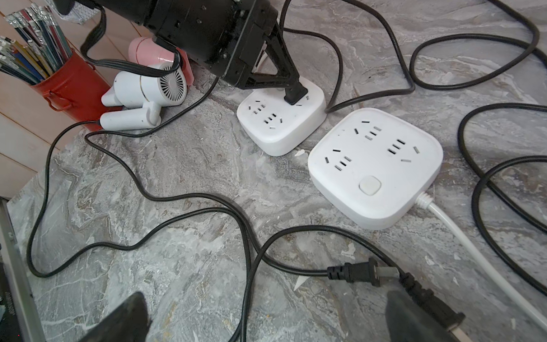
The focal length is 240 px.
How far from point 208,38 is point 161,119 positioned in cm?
28.2

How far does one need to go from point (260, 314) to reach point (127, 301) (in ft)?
0.53

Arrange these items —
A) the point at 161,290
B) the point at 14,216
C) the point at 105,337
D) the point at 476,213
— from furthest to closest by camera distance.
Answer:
the point at 14,216, the point at 161,290, the point at 476,213, the point at 105,337

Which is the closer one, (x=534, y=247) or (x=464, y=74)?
(x=534, y=247)

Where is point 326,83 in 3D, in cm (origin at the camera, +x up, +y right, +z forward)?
(11.4, 7.3, 33.8)

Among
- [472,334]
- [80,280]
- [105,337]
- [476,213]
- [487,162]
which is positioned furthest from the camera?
[80,280]

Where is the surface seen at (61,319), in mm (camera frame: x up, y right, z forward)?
(-165, -254, 283)

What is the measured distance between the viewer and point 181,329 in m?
0.23

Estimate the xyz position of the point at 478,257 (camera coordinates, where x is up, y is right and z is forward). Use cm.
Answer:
(-6.0, 15.2, 18.4)

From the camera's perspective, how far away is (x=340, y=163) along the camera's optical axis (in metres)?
0.23

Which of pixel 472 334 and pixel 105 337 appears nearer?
pixel 105 337

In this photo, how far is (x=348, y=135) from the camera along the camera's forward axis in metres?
0.25

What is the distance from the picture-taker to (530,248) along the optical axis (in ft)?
0.60

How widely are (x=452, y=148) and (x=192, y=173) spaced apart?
30.4cm

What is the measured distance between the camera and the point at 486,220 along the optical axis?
200mm

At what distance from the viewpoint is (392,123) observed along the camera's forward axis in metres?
0.24

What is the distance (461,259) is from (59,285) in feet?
1.47

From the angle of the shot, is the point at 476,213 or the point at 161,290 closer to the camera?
the point at 476,213

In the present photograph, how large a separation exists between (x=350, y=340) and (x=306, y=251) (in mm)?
73

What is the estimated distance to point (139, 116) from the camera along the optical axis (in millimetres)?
398

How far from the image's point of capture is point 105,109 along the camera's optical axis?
1.531 feet

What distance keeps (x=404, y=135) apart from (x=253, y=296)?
0.20 meters

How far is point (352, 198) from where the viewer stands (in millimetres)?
213
